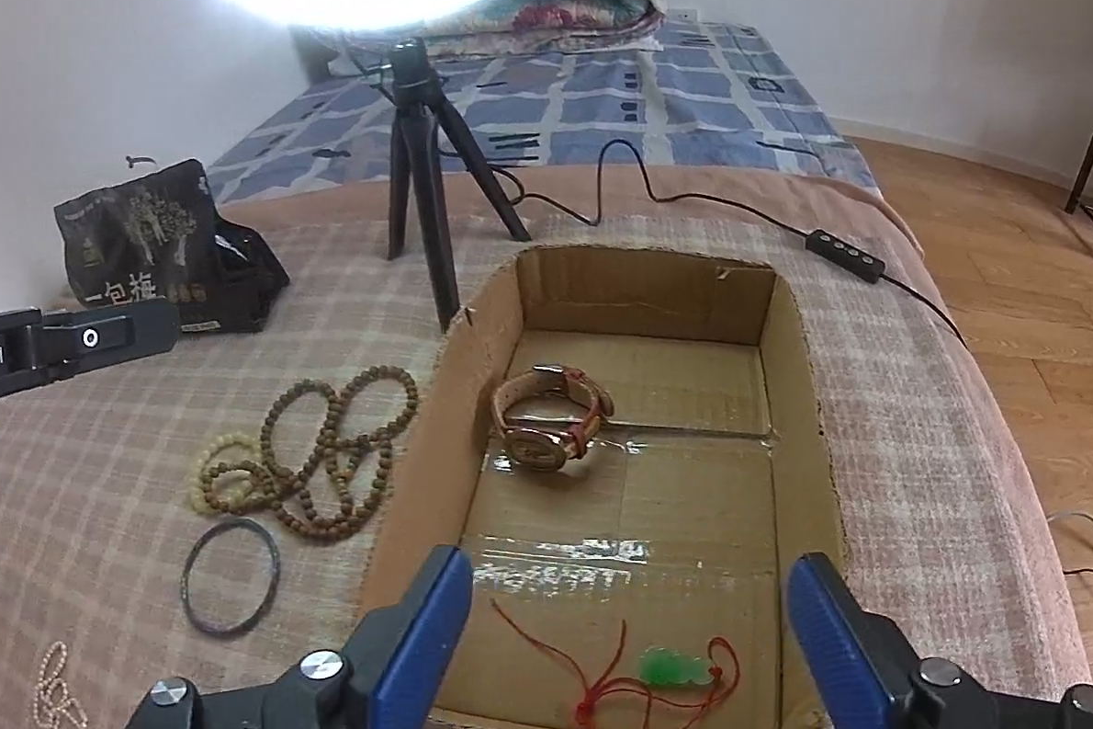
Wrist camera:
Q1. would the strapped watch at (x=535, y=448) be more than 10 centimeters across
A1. no

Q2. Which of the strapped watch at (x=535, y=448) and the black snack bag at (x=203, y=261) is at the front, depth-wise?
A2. the strapped watch

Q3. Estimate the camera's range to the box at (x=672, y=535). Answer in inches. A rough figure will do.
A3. 11 inches

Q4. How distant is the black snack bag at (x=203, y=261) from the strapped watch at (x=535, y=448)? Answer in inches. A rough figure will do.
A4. 12 inches

